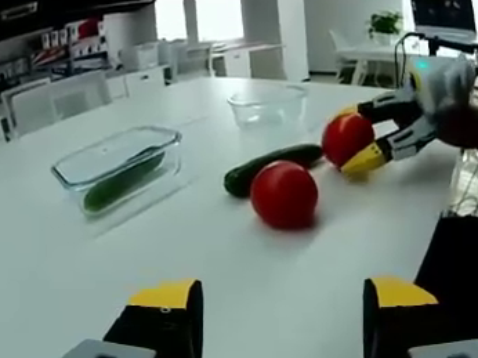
The breadth of the red tomato seen at column 282, row 188 is about seven centimetres.
Comparing the cucumber seen at column 126, row 181 with the small green potted plant, the nearer to the camera is the cucumber.
